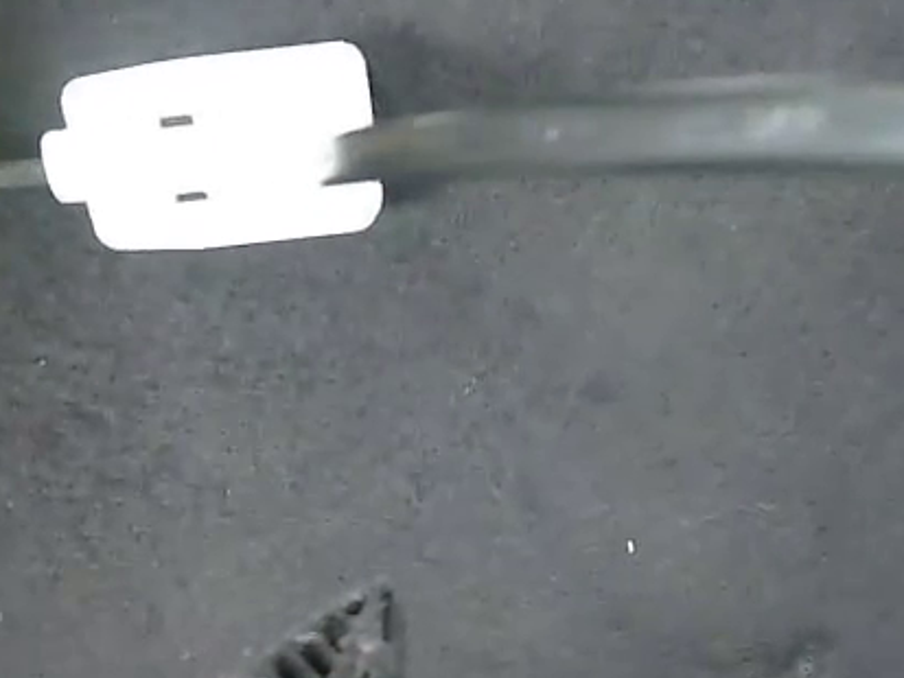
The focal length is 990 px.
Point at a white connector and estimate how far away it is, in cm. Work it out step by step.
Location: (189, 154)
Opposite edges: (47, 168), (335, 138)
Size in pixels = √((335 − 47)² + (168 − 138)²) = 290 px
Real size ≈ 5.0 cm
Distance from the camera = focal length × real size / size in pixels = 990 × 5.0 / 290 = 17.1 cm
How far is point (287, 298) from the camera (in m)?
0.19
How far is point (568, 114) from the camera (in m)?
0.17
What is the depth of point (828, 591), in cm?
21.6
